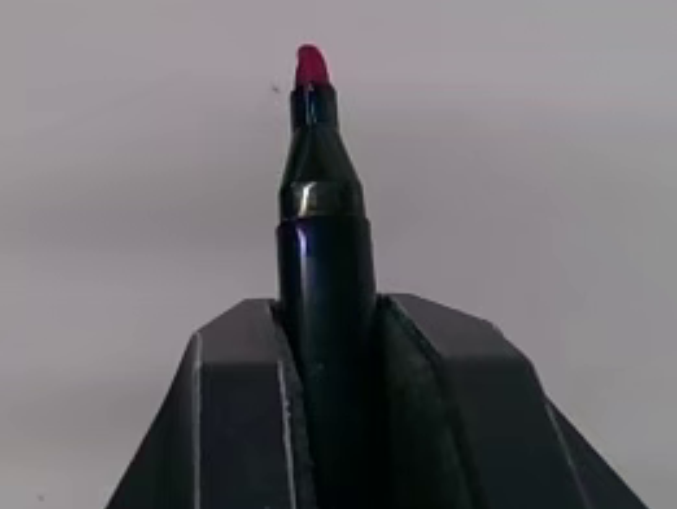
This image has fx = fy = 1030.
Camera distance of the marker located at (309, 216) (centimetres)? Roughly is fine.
10 centimetres

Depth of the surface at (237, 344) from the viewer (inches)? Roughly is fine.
3 inches

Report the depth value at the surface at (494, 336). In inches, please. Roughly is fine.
3 inches

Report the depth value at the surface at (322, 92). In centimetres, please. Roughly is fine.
12 centimetres

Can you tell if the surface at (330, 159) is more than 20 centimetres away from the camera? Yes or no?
no

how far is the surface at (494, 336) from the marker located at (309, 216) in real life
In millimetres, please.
23 millimetres

